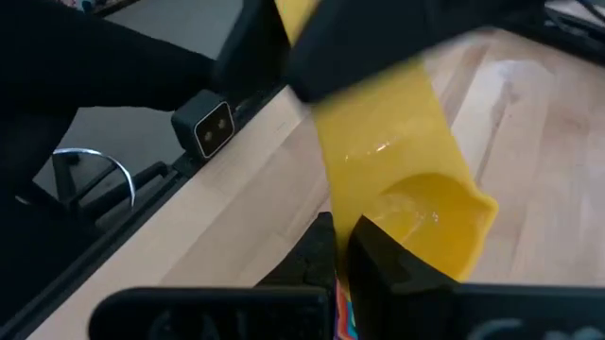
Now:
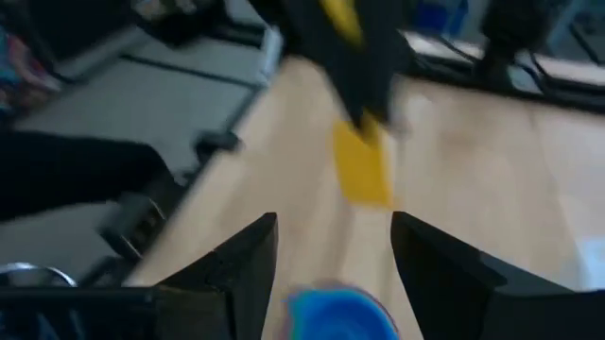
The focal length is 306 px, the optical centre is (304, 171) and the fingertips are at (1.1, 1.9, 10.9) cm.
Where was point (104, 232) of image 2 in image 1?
[175, 120]
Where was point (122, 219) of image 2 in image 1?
[194, 112]
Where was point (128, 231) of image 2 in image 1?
[198, 125]
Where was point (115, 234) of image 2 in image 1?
[186, 125]
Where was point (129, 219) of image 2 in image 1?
[202, 113]
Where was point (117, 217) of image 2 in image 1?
[191, 110]
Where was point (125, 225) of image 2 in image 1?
[196, 118]
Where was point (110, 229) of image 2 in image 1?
[181, 118]
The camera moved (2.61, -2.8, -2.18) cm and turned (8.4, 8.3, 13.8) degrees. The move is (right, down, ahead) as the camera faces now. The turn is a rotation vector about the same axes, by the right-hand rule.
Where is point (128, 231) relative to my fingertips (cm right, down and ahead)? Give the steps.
Same point in image 1: (198, 125)
Lens distortion: small
With the camera's turn undone = (198, 125) rotated by (-8.4, -8.3, -13.8) degrees = (143, 202)
Shift in y = 202 − 231 = -29 px
Pixels from centre = 202 − 171 = 31 px
Depth = (focal length × move down − pixels from centre × move ahead) / shift = (306 × (-2.8) − 31 × (-2.18)) / (-29) = (-856.8 − (-67.58)) / (-29) = -789.22 / (-29) = 27.2 cm
Right of the camera ≈ -15.8 cm
Down from the camera ≈ 5.4 cm
Offset = (right, down, depth) − fingertips = (-15.8, 5.4, 27.2) − (1.1, 1.9, 10.9) = (-16.9, 3.5, 16.3) cm
If I closed now, would that point be between the fingertips? no
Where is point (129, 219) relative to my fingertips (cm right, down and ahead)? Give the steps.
Same point in image 1: (202, 113)
Lens distortion: small
With the camera's turn undone = (202, 113) rotated by (-8.4, -8.3, -13.8) degrees = (145, 189)
Shift in y = 189 − 219 = -30 px
Pixels from centre = 189 − 171 = 18 px
Depth = (focal length × move down − pixels from centre × move ahead) / shift = (306 × (-2.8) − 18 × (-2.18)) / (-30) = (-856.8 − (-39.24)) / (-30) = -817.56 / (-30) = 27.3 cm
Right of the camera = (x − centre x) × depth / focal length = (129 − 304) × 27.3 / 306 = -15.6 cm
Down from the camera = (y − centre y) × depth / focal length = (219 − 171) × 27.3 / 306 = 4.3 cm
Offset = (right, down, depth) − fingertips = (-15.6, 4.3, 27.3) − (1.1, 1.9, 10.9) = (-16.7, 2.4, 16.4) cm
If I closed now, would that point be between the fingertips? no
